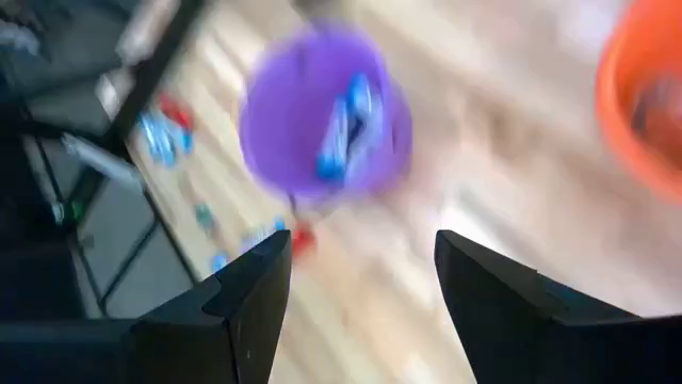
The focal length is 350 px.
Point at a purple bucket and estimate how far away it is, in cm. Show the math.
Pixel: (306, 73)
Opposite edges: (314, 31), (332, 192)
Apparent span = √((332 - 314)² + (192 - 31)²) = 162 px
Physical span ≈ 19.2 cm
Depth = focal length × physical span / apparent span = 350 × 19.2 / 162 = 41.5 cm
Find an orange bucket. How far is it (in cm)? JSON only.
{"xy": [640, 68], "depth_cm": 26.6}
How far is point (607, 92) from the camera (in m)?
0.222
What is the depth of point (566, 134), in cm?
34.6
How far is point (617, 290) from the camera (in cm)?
31.5
